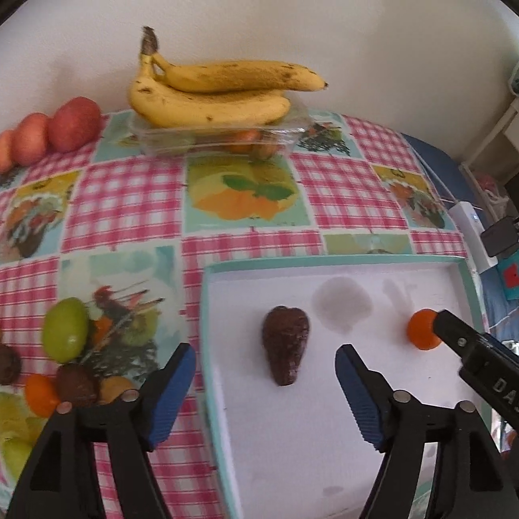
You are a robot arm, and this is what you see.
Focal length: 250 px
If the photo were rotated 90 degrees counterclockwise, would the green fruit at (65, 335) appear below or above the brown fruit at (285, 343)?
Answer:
below
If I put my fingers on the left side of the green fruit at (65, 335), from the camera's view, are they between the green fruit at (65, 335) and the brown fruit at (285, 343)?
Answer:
no
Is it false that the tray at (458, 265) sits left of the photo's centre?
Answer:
yes
